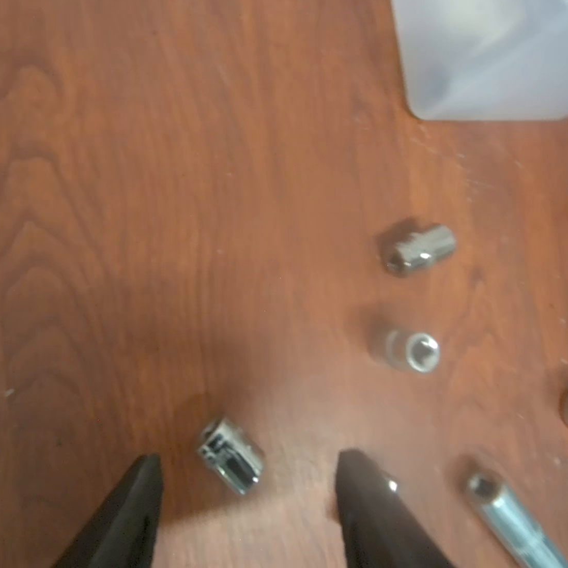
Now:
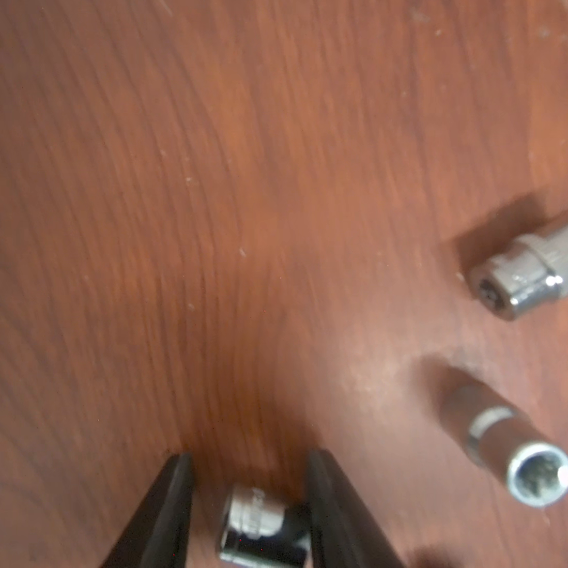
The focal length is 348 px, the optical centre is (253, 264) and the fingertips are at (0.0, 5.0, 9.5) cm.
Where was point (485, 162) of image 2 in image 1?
[389, 197]
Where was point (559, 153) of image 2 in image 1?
[424, 199]
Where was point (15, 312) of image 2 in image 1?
[95, 237]
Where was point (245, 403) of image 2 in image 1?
[247, 324]
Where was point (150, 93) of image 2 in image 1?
[211, 123]
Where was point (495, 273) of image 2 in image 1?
[399, 249]
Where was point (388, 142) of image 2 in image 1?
[340, 178]
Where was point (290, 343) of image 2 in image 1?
[280, 287]
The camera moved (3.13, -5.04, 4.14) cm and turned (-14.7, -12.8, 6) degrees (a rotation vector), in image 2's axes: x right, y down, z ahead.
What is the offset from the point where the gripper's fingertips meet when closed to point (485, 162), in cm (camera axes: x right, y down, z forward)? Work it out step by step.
Match in image 1: (389, 197)
Lens distortion: small
Without the rotation = (389, 197) rotated by (14.7, 12.8, -6) degrees = (494, 58)
Disparity in y = 58 − 162 = -104 px
Pixels from centre = 58 − 264 = -206 px
Depth = (focal length × move down − pixels from centre × move ahead) / disparity = (348 × (-5.04) − (-206) × 4.14) / (-104) = (-1753.92 − (-852.84)) / (-104) = -901.08 / (-104) = 8.7 cm
Right of the camera = (x − centre x) × depth / focal length = (485 − 253) × 8.7 / 348 = 5.8 cm
Down from the camera = (y − centre y) × depth / focal length = (162 − 264) × 8.7 / 348 = -2.5 cm
Offset = (right, down, depth) − fingertips = (5.8, -2.5, 8.7) − (0.0, 5.0, 9.5) = (5.8, -7.5, -0.8) cm
Would the fingertips close on that exact spot? no
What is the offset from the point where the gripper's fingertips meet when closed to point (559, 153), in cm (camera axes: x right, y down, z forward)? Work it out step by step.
Match in image 1: (424, 199)
Lens distortion: small
Without the rotation = (424, 199) rotated by (14.7, 12.8, -6) degrees = (545, 51)
Disparity in y = 51 − 153 = -102 px
Pixels from centre = 51 − 264 = -213 px
Depth = (focal length × move down − pixels from centre × move ahead) / disparity = (348 × (-5.04) − (-213) × 4.14) / (-102) = (-1753.92 − (-881.82)) / (-102) = -872.1 / (-102) = 8.6 cm
Right of the camera ≈ 7.6 cm
Down from the camera ≈ -2.5 cm
Offset = (right, down, depth) − fingertips = (7.6, -2.5, 8.6) − (0.0, 5.0, 9.5) = (7.6, -7.5, -0.9) cm
Would the fingertips close on that exact spot? no
